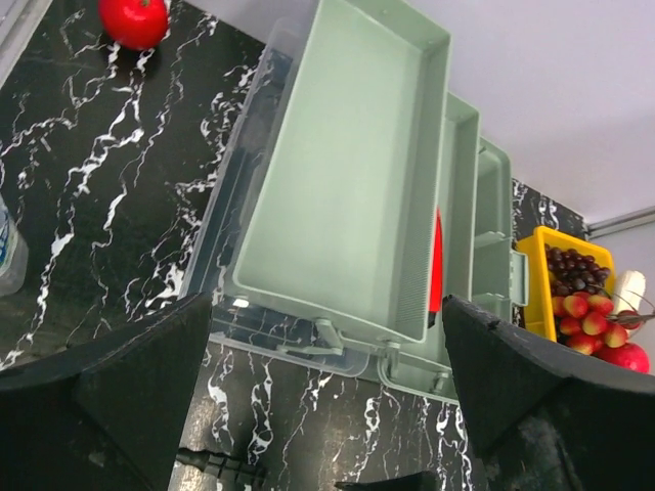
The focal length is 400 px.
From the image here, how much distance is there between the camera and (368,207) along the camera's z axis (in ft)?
1.292

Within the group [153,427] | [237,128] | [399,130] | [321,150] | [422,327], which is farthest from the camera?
[237,128]

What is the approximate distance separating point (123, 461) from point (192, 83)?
564 mm

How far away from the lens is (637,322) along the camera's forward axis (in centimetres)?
69.1

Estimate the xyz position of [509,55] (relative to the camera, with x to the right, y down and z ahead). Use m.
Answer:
(0.268, -0.288, 0.588)

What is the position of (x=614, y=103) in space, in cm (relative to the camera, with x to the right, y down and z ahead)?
(46.4, -23.6, 64.1)

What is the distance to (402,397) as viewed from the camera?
0.585 m

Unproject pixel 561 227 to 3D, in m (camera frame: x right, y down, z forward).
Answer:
(0.536, -0.050, 0.913)

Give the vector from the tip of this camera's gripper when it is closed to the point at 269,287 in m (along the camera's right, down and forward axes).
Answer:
(-0.046, 0.012, 0.173)

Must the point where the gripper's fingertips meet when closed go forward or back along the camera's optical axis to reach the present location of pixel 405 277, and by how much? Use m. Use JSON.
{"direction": "forward", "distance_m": 0.231}

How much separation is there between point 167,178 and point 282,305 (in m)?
0.294

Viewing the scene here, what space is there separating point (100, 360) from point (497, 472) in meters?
0.097

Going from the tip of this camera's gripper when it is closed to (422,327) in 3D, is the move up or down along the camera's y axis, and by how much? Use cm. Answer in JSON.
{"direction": "down", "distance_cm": 4.7}

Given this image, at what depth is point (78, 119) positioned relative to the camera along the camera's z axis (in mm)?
470

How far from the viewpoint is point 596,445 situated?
0.208ft

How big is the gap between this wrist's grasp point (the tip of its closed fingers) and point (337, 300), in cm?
20.2

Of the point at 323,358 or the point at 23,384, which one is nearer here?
the point at 23,384

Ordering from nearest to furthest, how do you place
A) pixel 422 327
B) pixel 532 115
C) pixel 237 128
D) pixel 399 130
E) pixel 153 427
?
pixel 153 427 < pixel 422 327 < pixel 399 130 < pixel 237 128 < pixel 532 115

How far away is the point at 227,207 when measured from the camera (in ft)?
1.744

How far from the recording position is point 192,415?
44.5 centimetres

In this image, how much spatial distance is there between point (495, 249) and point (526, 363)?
0.587m

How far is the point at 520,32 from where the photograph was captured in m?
0.549

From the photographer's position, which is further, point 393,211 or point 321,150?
point 393,211

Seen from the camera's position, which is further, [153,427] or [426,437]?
[426,437]

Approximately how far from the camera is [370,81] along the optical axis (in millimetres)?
441

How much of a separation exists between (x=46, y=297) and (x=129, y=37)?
12.86 inches

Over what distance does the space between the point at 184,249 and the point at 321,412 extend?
273 millimetres
